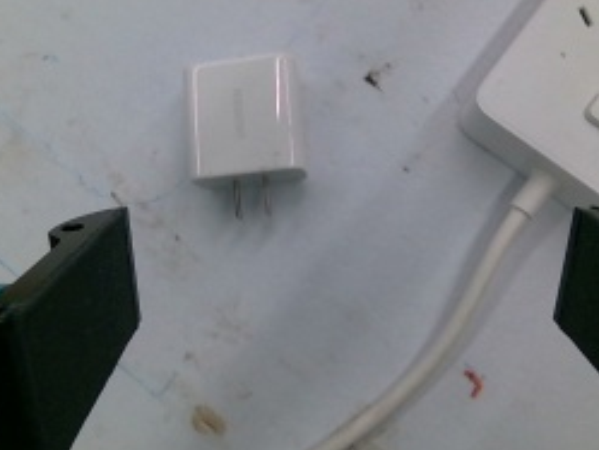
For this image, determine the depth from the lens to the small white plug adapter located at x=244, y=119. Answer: Around 209 mm
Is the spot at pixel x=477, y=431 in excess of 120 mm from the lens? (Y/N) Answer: Y
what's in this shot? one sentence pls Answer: A white plug-in charger lies on a marked, pale surface near part of a white corded device that looks like a power strip, with dark gripper fingers at both sides.
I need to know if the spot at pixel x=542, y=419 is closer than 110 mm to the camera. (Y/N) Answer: N
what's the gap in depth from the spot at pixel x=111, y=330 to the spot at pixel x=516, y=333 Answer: Around 119 mm
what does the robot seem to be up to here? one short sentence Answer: It looks like it's moving in to pick up the white charger, possibly to plug it in.
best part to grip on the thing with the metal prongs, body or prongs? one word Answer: Body
